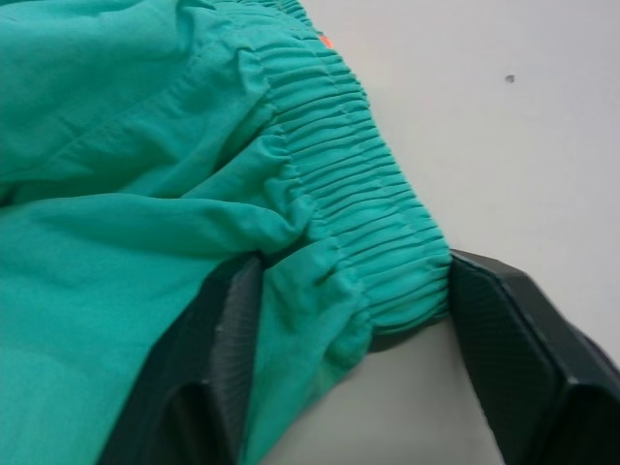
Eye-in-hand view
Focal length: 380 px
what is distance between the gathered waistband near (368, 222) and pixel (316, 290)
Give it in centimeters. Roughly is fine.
It's about 2 cm.
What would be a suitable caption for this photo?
Black gripper fingers reach around the elastic band of a teal garment.
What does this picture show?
A close-up of a teal garment with a gathered elastic band lying on a pale surface, with the dark fingers of a gripper around part of it.
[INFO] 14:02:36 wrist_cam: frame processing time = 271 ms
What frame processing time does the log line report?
271 ms
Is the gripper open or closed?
The gripper is open, with its two fingers apart.
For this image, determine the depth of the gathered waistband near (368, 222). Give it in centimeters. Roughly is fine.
That's 9 cm.
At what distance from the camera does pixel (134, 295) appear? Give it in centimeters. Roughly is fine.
About 10 cm.
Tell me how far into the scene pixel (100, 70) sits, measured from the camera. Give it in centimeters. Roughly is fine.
About 9 cm from the camera.
